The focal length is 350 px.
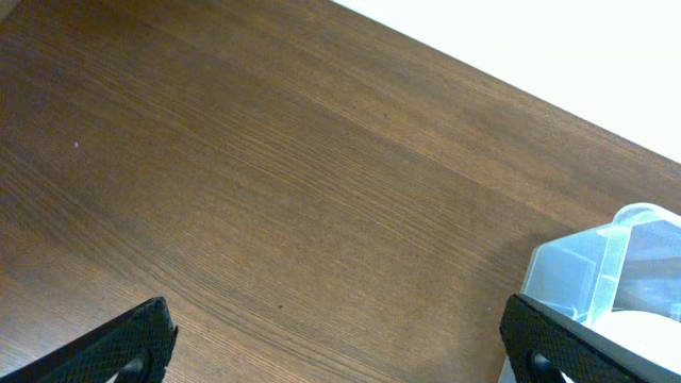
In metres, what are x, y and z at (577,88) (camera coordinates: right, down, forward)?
(0.287, -0.126, 0.417)

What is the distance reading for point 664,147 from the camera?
0.437 meters

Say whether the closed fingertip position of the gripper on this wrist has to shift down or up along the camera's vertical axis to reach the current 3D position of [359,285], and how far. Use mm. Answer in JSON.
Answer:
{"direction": "down", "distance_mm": 69}

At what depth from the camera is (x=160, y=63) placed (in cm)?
42.4

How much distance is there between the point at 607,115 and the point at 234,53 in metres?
0.477

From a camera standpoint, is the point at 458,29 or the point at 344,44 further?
the point at 344,44

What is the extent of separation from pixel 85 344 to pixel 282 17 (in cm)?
46.6

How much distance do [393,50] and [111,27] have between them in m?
0.360

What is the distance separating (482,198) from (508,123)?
10.8 cm

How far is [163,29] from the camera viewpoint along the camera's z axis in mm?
435

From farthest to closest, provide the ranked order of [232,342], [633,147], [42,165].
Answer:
[633,147], [42,165], [232,342]

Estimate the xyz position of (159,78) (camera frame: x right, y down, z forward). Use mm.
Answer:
(-223, -139, 419)

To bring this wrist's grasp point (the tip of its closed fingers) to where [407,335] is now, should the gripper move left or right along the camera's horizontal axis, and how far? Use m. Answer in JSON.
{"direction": "right", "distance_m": 0.071}

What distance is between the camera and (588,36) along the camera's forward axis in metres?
0.354

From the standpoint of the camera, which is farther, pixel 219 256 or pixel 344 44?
pixel 344 44

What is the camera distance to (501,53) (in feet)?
1.375

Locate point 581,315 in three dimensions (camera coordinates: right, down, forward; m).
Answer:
(0.188, 0.097, 0.268)

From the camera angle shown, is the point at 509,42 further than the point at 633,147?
No

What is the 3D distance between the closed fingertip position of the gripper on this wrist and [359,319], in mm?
294

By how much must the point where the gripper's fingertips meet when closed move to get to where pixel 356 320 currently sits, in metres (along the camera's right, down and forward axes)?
(0.017, 0.104, 0.275)

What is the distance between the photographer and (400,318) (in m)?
0.374

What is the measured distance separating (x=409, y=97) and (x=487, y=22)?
0.119 metres

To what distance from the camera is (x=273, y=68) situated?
0.434 metres

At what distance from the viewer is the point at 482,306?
38.4 centimetres

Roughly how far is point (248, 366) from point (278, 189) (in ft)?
0.617

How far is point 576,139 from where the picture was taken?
443 millimetres

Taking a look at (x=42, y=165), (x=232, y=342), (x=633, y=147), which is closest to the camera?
(x=232, y=342)
